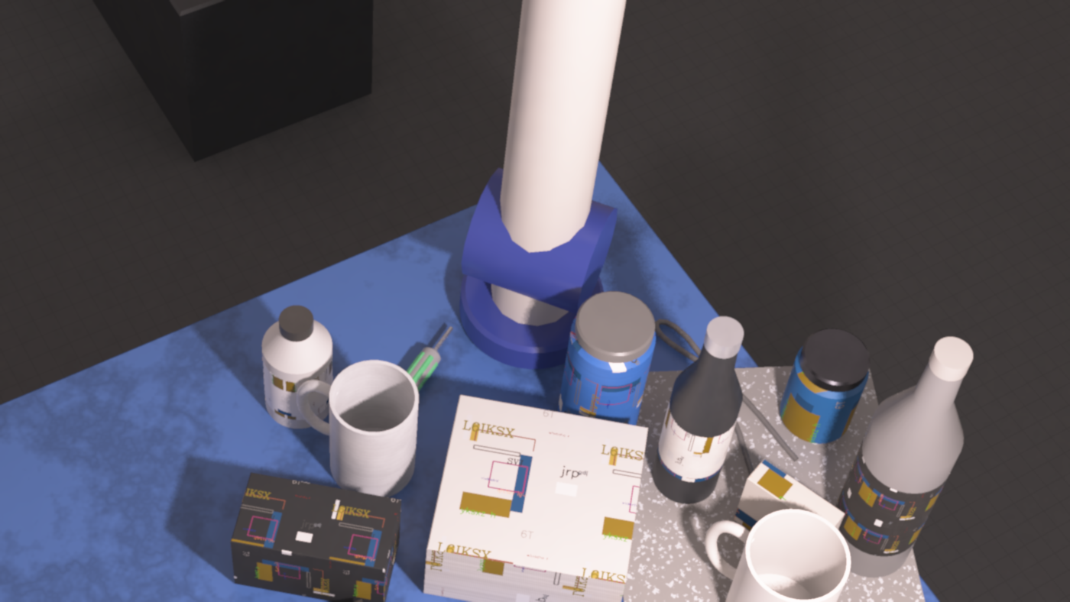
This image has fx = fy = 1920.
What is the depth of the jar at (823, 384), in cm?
171.0
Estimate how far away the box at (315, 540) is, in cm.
159.0
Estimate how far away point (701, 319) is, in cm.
185.2
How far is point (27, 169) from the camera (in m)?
2.812
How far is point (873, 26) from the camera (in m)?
3.120
